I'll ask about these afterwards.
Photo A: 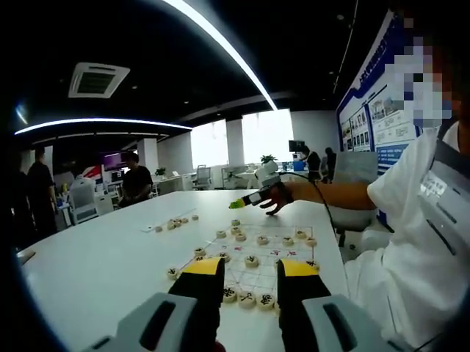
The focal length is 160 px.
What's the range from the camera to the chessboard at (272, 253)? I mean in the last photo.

Approx. 1.0 feet.

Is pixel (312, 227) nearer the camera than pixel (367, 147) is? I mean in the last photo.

Yes.

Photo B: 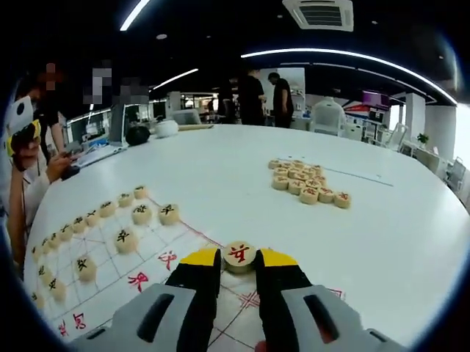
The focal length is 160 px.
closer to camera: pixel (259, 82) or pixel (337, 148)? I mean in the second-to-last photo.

Pixel (259, 82).

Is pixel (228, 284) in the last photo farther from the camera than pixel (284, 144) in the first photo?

No.

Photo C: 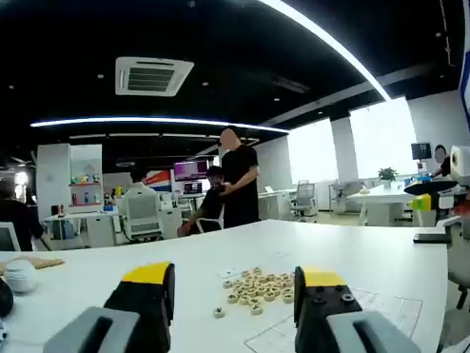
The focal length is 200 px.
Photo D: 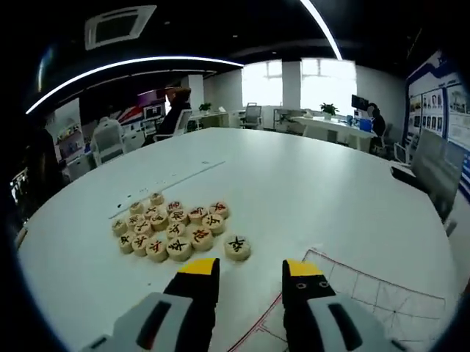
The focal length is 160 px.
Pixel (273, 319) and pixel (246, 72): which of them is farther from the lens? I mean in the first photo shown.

Pixel (246, 72).

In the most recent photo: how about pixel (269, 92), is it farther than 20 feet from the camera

No.

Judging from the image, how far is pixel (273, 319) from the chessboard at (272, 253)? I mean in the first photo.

Approx. 0.6 feet.

